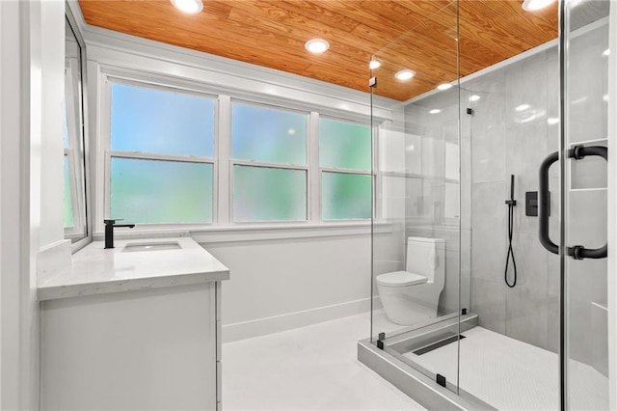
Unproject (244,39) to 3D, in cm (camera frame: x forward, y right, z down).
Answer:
(219, -47, -123)

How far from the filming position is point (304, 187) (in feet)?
9.77

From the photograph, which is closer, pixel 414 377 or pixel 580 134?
pixel 580 134

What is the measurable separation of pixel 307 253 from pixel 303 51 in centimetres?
176

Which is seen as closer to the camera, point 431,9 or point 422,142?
point 431,9

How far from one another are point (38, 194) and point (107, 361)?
21.7 inches

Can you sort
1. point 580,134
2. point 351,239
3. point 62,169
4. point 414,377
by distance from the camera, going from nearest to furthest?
point 580,134
point 62,169
point 414,377
point 351,239

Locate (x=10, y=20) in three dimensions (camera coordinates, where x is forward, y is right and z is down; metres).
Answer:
(0.78, -0.79, -0.49)

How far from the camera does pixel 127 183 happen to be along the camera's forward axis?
2268 mm

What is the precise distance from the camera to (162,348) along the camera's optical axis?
3.26ft

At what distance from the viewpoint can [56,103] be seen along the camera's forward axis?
109cm

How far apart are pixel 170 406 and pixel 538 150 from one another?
2762 millimetres

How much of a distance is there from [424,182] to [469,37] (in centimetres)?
108

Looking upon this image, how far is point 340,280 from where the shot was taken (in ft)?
9.97

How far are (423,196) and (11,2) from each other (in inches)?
94.7

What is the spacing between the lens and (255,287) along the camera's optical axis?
2586 millimetres

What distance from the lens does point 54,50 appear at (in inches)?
41.7

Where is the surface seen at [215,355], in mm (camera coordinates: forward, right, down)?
(1068, -336, 541)

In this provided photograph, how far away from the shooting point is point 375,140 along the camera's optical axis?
2711mm

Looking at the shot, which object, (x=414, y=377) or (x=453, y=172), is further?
(x=453, y=172)

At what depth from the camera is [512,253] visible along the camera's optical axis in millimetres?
2420

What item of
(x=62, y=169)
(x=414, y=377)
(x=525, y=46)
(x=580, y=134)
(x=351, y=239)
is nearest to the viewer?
(x=580, y=134)

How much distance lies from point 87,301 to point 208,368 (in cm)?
45
